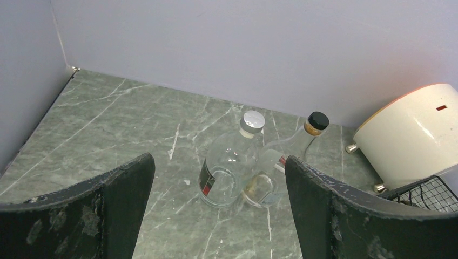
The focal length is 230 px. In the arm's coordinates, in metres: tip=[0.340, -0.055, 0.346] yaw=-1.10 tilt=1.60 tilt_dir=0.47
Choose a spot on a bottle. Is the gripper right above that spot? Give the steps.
Bottle: at (226, 174)
Where the gripper would land: below the picture
Offset right in the picture ≈ 0.063 m
Offset up in the picture ≈ 0.116 m
Picture right, in the arm's axes = (cos(yaw), sin(yaw)) = (cos(-1.10), sin(-1.10)) = (0.454, -0.891)
Picture up, in the arm's axes = (-sin(yaw), cos(yaw)) = (0.891, 0.454)
Move = offset right · picture right + offset up · picture up = 0.063 · (0.454, -0.891) + 0.116 · (0.891, 0.454) = (0.132, -0.003) m
New position = tip + move = (0.340, -0.055) + (0.132, -0.003) = (0.472, -0.058) m
Length of the move = √(0.132² + (-0.003)²) = 0.132 m
Lined up (within 0.02 m)? 0.132 ≥ 0.02, so no
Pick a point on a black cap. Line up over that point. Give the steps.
Black cap: at (318, 121)
Where the gripper would land: below the picture
Offset right in the picture ≈ 0.160 m
Offset up in the picture ≈ 0.142 m
Picture right, in the arm's axes = (cos(yaw), sin(yaw)) = (cos(-1.10), sin(-1.10)) = (0.454, -0.891)
Picture up, in the arm's axes = (-sin(yaw), cos(yaw)) = (0.891, 0.454)
Move = offset right · picture right + offset up · picture up = 0.160 · (0.454, -0.891) + 0.142 · (0.891, 0.454) = (0.199, -0.078) m
New position = tip + move = (0.340, -0.055) + (0.199, -0.078) = (0.539, -0.133) m
Length of the move = √(0.199² + (-0.078)²) = 0.214 m
Lined up to begin with (within 0.02 m)? 0.214 ≥ 0.02, so no
